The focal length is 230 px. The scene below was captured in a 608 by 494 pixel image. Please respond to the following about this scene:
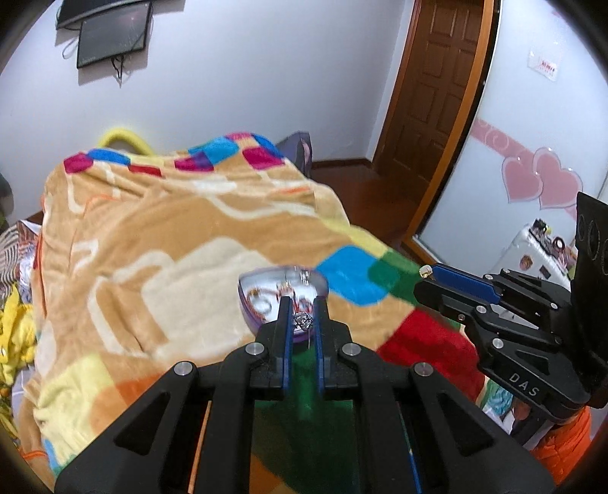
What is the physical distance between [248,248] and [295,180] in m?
0.37

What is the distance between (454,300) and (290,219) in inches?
12.14

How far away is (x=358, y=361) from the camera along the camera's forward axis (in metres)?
0.07

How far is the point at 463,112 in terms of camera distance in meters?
0.74

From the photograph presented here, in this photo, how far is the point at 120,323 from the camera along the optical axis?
193mm

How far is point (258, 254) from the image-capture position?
12.71 inches

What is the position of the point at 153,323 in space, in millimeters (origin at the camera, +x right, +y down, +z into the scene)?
(-167, 86, 212)

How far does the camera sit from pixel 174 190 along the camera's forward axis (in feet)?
1.58

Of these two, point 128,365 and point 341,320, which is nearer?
point 128,365

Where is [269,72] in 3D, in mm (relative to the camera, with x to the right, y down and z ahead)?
(-214, -1074, 1141)

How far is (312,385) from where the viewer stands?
19.5 centimetres

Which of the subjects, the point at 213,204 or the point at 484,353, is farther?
the point at 213,204

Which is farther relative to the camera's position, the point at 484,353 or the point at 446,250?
the point at 446,250

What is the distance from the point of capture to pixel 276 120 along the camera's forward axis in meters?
1.42

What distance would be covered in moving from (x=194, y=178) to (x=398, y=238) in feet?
4.07

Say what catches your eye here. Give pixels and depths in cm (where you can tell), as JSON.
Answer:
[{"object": "patterned blanket", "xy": [181, 235], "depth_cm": 30.0}, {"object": "ring", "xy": [426, 270]}, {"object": "heart-shaped purple jewelry box", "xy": [249, 305], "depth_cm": 22.7}, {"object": "small glittering earring", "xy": [304, 320]}, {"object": "brown door", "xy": [438, 94], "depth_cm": 129.1}]

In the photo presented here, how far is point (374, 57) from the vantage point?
4.492ft

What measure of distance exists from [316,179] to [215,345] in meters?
1.72
